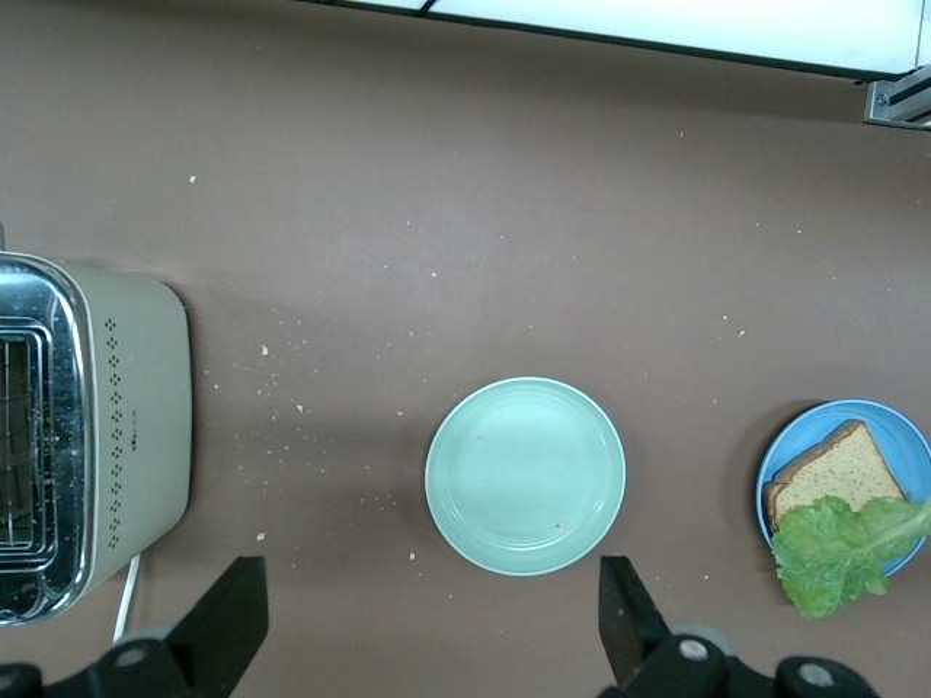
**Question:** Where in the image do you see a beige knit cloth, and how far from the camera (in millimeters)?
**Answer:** no beige knit cloth in this image

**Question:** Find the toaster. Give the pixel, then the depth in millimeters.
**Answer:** x=88, y=436, 371 mm

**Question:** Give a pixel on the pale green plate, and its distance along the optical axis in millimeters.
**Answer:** x=527, y=476, 569 mm

